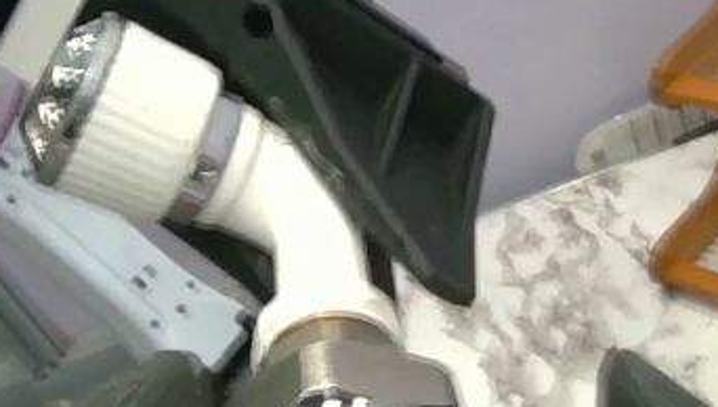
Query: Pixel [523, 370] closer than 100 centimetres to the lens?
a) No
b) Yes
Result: b
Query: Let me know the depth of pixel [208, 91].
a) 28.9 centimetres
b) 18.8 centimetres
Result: b
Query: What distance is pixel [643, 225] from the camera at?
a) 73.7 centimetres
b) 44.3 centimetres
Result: a
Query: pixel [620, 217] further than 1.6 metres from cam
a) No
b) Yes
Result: a
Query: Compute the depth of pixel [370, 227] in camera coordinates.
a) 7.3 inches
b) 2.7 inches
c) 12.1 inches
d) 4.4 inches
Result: a
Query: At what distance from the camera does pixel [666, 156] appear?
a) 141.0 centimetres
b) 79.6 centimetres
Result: b
